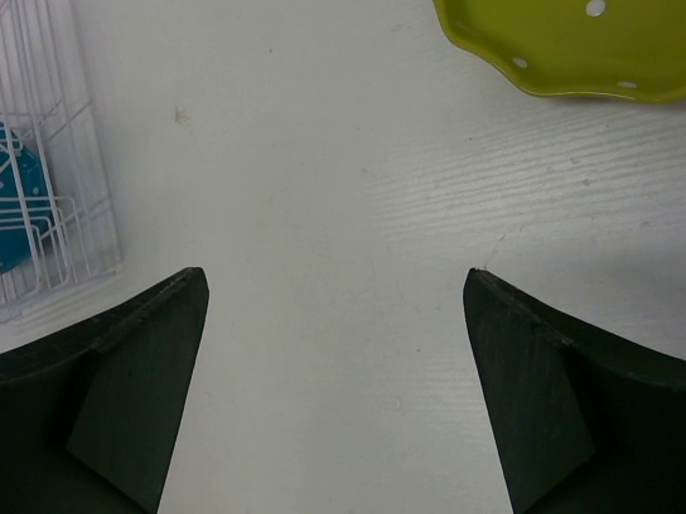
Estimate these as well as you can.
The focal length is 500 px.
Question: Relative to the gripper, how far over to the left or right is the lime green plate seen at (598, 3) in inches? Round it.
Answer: 4 in right

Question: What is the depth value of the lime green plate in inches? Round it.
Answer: 8 in

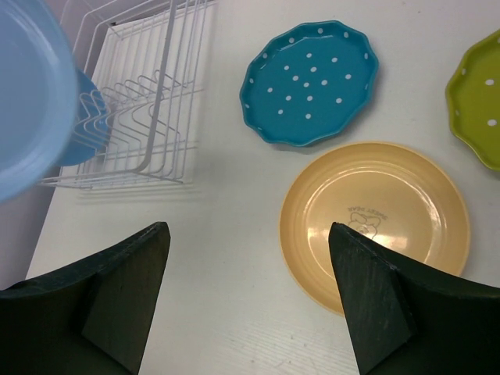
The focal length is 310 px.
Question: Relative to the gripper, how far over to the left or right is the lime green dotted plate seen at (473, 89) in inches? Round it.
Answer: 10 in right

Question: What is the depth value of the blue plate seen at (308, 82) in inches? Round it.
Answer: 17 in

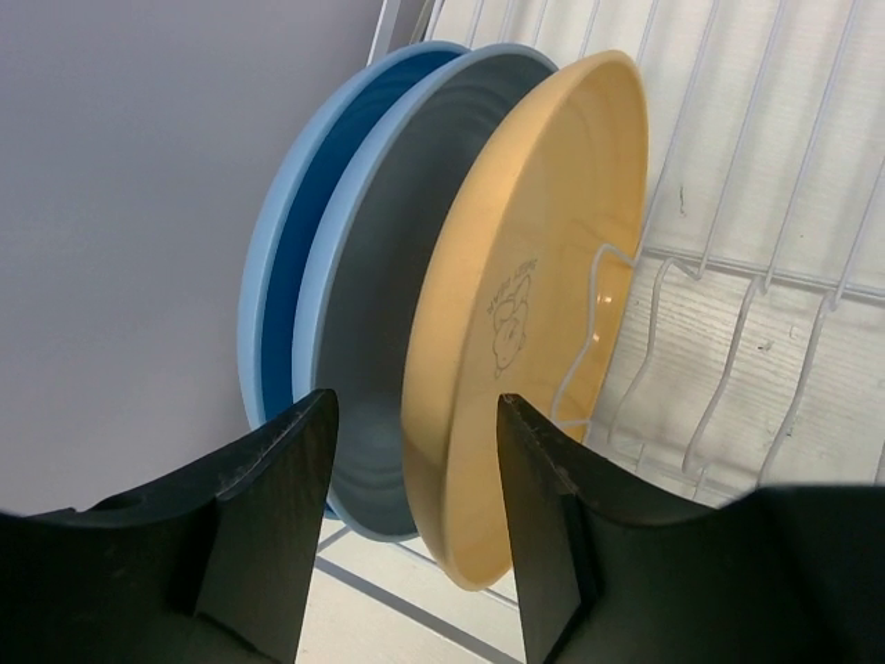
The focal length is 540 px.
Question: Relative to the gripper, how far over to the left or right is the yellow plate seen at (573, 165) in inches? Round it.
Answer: 2 in right

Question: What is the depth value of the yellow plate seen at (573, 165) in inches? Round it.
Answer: 8 in

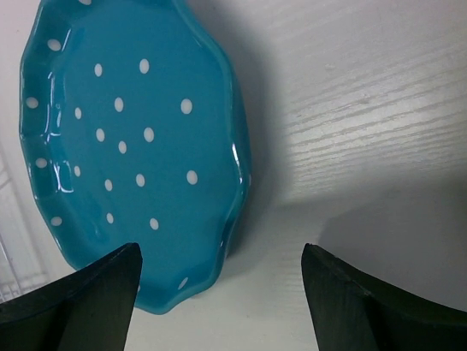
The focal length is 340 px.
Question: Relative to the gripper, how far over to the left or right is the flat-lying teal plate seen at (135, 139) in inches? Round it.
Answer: 2 in left

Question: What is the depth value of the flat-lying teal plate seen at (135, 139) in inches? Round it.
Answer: 8 in

